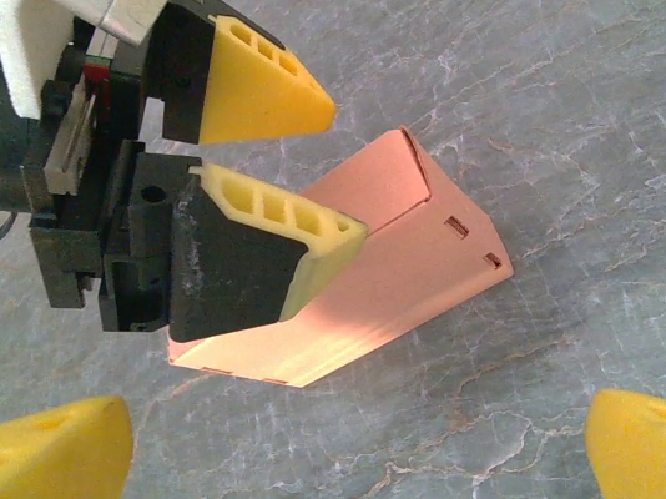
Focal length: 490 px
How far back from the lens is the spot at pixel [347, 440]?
283 millimetres
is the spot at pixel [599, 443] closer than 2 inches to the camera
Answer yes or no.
no
